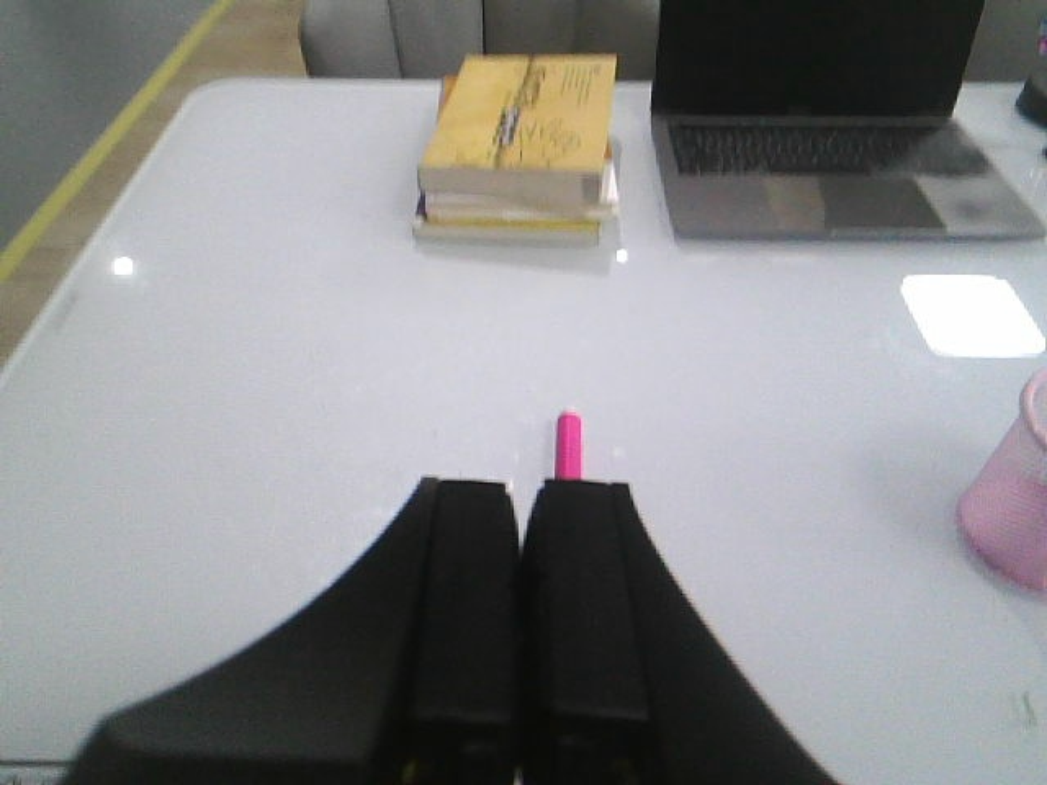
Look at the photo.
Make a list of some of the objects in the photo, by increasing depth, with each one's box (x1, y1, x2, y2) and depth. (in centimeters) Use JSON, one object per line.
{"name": "pink marker", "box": [555, 410, 582, 479], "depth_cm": 47.7}
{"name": "yellow book", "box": [419, 54, 617, 206], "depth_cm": 65.3}
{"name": "laptop", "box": [651, 0, 1044, 239], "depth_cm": 78.7}

